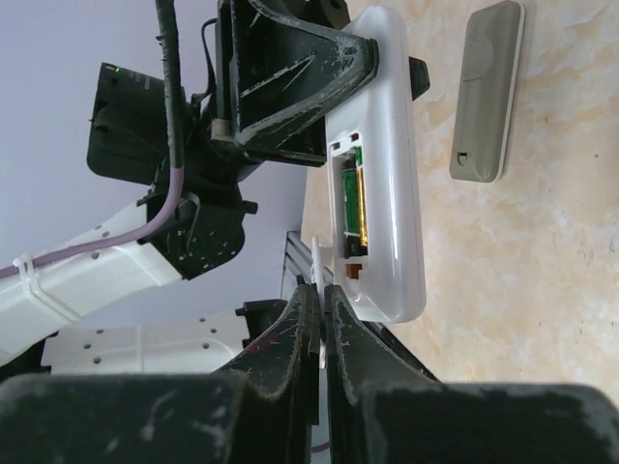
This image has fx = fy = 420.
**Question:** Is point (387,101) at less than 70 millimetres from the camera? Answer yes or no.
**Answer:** No.

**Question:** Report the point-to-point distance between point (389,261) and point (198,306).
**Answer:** It's about 682 millimetres.

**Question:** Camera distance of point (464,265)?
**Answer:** Depth: 357 millimetres.

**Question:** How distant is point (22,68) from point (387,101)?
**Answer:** My estimate is 616 millimetres.

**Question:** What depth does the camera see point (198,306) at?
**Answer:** Looks like 787 millimetres.

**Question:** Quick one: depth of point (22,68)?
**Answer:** It's roughly 584 millimetres from the lens.

